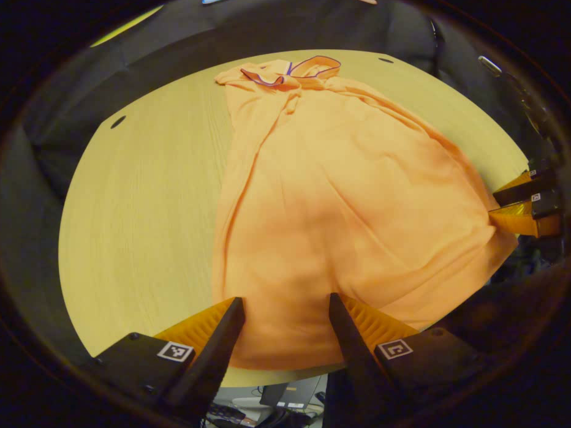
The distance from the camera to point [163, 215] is 19 centimetres.
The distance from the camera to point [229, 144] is 23 centimetres.
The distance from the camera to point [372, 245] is 15 centimetres.
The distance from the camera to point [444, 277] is 13 centimetres.
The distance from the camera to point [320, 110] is 23 centimetres.
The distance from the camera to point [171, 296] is 15 centimetres.
